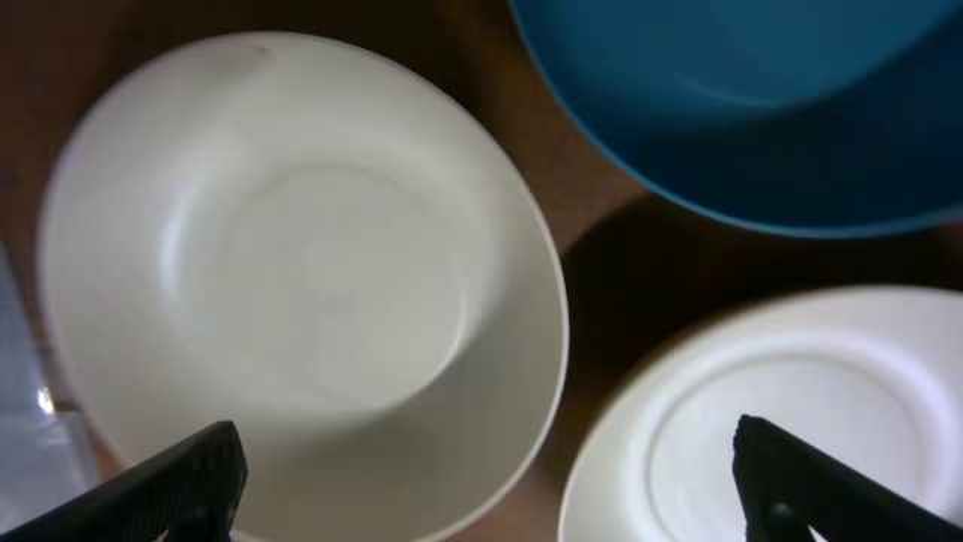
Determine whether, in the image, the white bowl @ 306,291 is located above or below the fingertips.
The white bowl @ 306,291 appears above the fingertips in the image.

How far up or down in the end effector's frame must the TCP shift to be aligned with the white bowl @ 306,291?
Move 0.031 m down.

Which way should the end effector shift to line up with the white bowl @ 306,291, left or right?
It's left for the white bowl @ 306,291.

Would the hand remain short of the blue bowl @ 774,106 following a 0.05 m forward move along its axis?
Yes

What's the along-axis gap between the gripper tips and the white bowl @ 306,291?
Something like 0.127 m.

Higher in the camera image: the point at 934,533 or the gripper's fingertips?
The gripper's fingertips are higher in the camera image.

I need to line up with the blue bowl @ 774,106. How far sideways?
My estimate is 0.111 m to the right.

